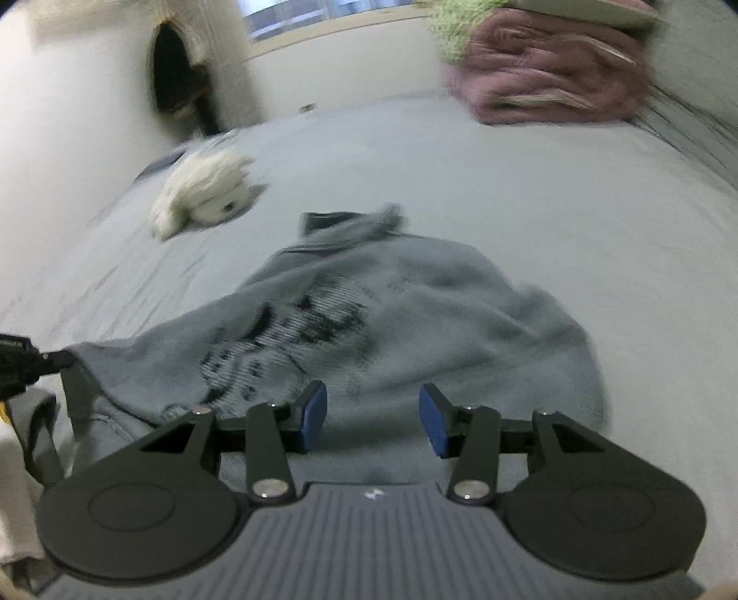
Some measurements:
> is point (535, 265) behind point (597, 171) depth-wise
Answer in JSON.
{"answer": false}
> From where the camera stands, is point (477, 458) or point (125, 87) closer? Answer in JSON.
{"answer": "point (477, 458)"}
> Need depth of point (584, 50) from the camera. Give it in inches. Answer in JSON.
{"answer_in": 20.1}
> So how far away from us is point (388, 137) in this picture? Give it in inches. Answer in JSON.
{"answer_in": 29.8}
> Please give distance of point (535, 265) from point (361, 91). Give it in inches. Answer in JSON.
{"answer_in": 87.9}
